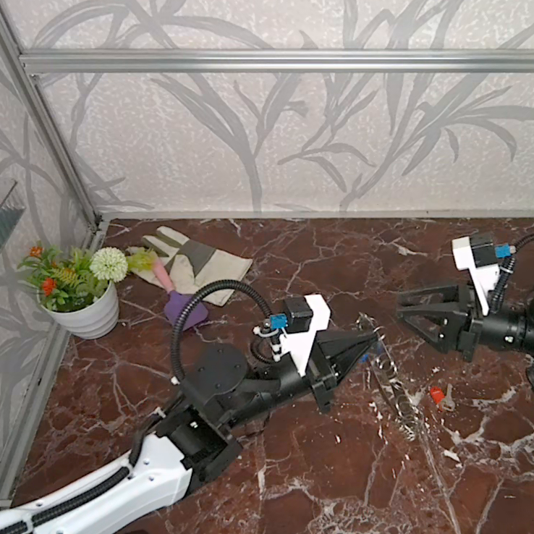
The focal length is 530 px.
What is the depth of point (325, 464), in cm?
87.8
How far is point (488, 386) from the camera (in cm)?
97.0
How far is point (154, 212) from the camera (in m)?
1.284
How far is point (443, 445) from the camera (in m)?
0.896
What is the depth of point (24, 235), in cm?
102.2
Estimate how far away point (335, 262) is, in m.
1.166
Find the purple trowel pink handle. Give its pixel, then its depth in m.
(176, 302), 1.085 m
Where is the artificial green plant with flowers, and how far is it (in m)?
(70, 279), 0.884 m
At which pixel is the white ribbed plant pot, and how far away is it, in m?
(93, 321), 0.976 m
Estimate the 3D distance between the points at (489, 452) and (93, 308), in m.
0.727
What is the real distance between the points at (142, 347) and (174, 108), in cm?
47.7
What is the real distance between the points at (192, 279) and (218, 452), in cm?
58.4
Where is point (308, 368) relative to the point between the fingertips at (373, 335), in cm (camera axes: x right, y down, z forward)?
-7.9, 3.0, -5.6
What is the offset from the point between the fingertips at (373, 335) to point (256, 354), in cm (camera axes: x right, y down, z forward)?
-14.0, 1.6, -4.4
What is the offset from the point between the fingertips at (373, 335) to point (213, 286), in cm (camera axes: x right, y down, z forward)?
-17.3, -6.6, -12.4
